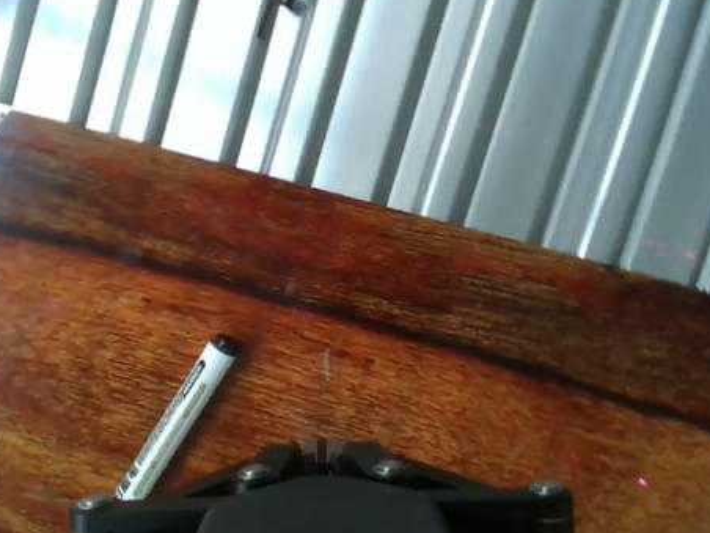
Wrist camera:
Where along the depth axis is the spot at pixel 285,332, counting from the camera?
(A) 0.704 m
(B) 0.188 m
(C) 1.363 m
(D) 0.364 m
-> (D)
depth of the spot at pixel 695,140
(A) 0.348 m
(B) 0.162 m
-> (A)
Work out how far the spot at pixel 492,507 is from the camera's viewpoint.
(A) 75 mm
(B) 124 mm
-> (B)
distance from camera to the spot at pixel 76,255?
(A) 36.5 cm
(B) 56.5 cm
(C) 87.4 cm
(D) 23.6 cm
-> (A)
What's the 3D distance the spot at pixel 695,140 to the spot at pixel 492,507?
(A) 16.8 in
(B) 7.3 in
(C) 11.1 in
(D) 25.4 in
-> (C)
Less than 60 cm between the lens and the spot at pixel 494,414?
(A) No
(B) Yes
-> (B)
